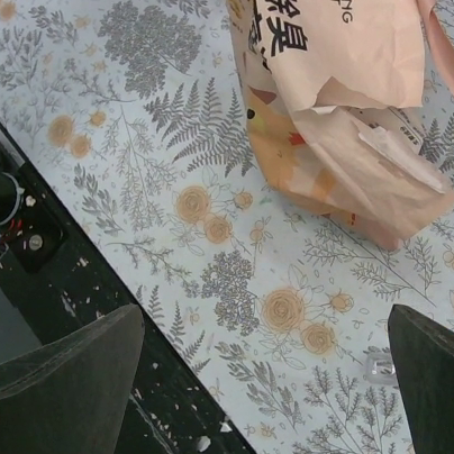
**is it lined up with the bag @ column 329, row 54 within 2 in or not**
Yes

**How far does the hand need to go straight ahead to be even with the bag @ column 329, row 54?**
0.166 m

